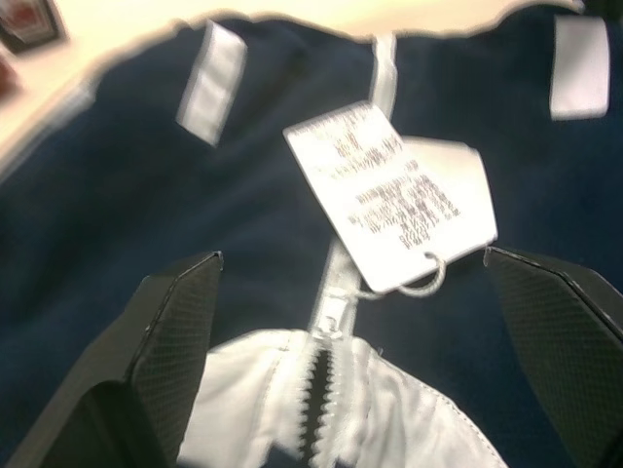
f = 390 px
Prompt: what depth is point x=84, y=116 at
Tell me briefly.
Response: Depth: 198 mm.

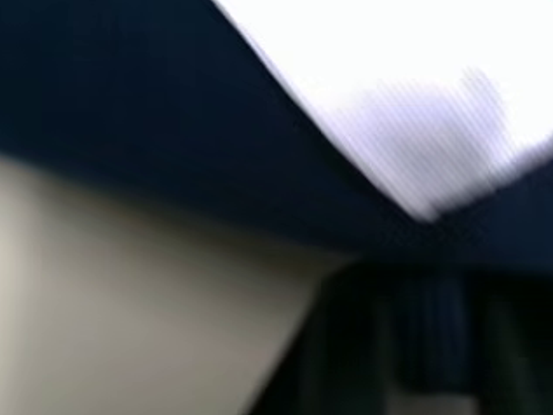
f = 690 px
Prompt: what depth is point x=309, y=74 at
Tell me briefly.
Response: Depth: 78 mm.

